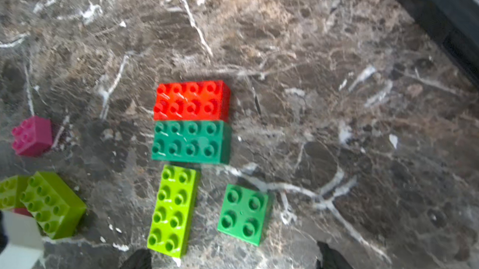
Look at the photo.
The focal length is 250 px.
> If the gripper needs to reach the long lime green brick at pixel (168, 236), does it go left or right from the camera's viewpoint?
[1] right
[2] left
[2] left
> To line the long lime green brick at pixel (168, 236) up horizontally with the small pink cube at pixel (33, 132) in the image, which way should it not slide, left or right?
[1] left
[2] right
[2] right
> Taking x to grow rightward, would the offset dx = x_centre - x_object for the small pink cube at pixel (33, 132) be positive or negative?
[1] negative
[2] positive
[2] positive
